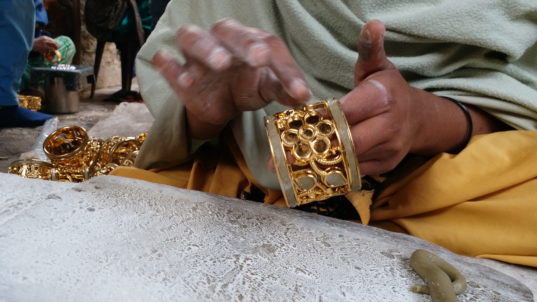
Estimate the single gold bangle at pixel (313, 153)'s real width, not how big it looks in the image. 2.3 in
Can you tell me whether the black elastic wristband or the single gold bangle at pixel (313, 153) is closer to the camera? The single gold bangle
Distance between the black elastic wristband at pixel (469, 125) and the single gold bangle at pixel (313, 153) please 6.8 in
